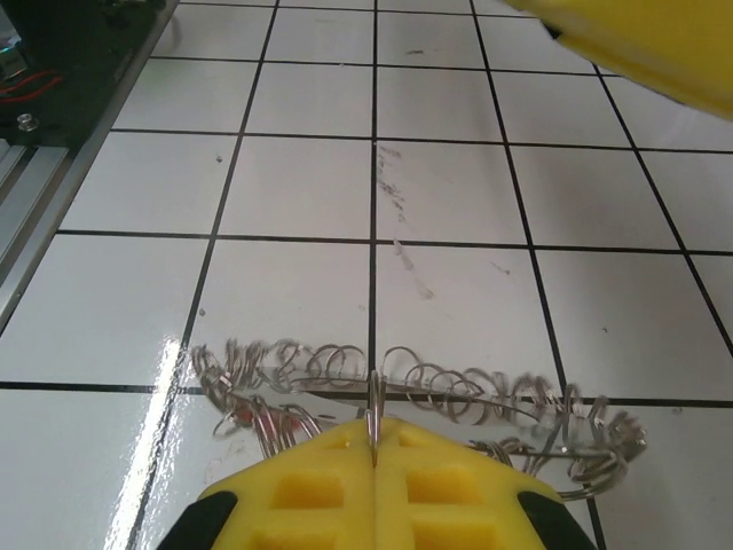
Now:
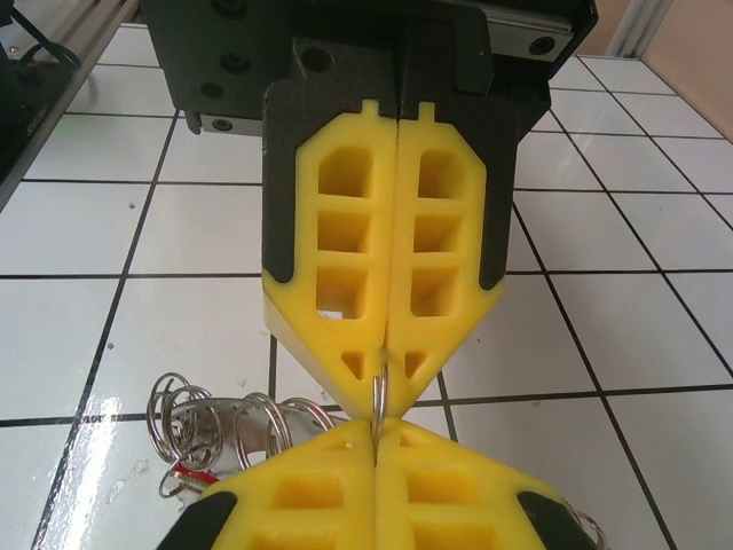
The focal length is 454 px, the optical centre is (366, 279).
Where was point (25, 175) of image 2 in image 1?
[114, 125]
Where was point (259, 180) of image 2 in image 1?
[351, 133]
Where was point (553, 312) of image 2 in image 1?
[696, 300]
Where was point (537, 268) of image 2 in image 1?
[675, 247]
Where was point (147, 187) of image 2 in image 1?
[234, 139]
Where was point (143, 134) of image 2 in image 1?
[228, 80]
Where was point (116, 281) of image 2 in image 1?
[205, 241]
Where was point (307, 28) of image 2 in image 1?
moved
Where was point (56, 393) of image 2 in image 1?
[152, 360]
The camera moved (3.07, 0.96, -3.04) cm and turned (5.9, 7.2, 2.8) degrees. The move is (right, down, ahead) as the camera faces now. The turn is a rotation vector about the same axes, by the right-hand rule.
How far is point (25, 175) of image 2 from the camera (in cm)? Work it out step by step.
Same point in image 1: (114, 125)
Lens distortion: small
Without the rotation = (114, 125) rotated by (-5.9, -7.2, -2.8) degrees = (36, 180)
Shift in x = 36 − 25 = 11 px
Pixels from centre = 36 − 366 = -330 px
Depth = (focal length × move right − pixels from centre × move ahead) ÷ shift = (454 × 3.07 − (-330) × (-3.04)) ÷ 11 = (1393.78 − 1003.2) ÷ 11 = 390.58 ÷ 11 = 35.5 cm
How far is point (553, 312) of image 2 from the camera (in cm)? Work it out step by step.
Same point in image 1: (696, 300)
Lens distortion: small
Without the rotation = (696, 300) rotated by (-5.9, -7.2, -2.8) degrees = (620, 330)
Shift in x = 620 − 553 = 67 px
Pixels from centre = 620 − 366 = 254 px
Depth = (focal length × move right − pixels from centre × move ahead) ÷ shift = (454 × 3.07 − 254 × (-3.04)) ÷ 67 = (1393.78 − (-772.16)) ÷ 67 = 2165.94 ÷ 67 = 32.3 cm
